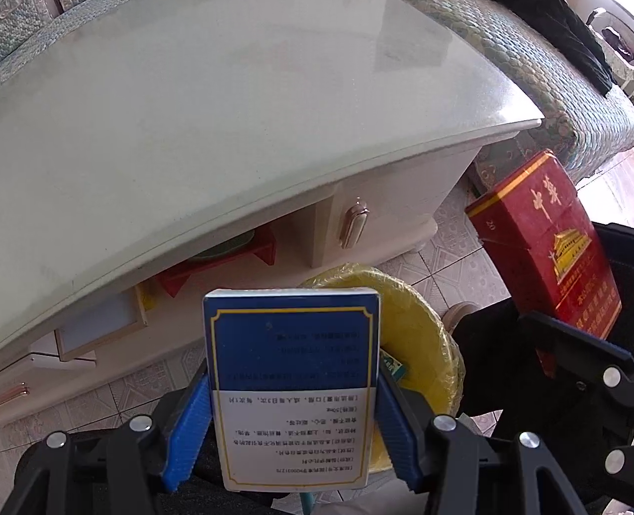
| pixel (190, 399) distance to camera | 82 millimetres |
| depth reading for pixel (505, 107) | 266 millimetres |
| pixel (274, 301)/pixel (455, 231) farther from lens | pixel (455, 231) |
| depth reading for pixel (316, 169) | 215 millimetres |
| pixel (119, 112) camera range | 238 millimetres |
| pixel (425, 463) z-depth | 61 millimetres |
